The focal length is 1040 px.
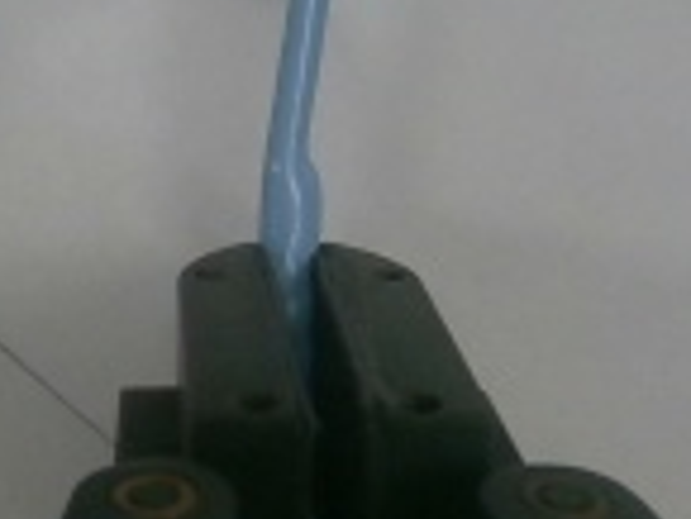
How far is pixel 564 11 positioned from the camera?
12.8 centimetres

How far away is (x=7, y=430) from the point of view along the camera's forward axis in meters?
0.119

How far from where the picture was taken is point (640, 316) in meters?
0.126

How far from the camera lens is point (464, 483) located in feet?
0.245

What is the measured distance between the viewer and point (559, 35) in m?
0.128

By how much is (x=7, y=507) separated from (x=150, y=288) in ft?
0.102

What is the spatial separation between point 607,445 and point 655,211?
1.09 inches

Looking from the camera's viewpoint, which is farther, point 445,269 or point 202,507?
point 445,269

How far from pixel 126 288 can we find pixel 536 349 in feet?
0.159

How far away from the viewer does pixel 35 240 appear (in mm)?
121

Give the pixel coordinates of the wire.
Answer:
(283,202)

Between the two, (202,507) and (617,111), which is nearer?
(202,507)

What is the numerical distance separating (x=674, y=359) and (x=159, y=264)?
2.40 inches

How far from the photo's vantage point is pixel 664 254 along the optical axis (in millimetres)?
127

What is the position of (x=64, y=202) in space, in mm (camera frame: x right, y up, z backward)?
(-34, 7, -121)

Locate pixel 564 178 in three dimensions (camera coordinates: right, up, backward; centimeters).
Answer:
(2.5, 0.9, -12.7)

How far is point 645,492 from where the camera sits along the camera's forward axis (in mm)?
125
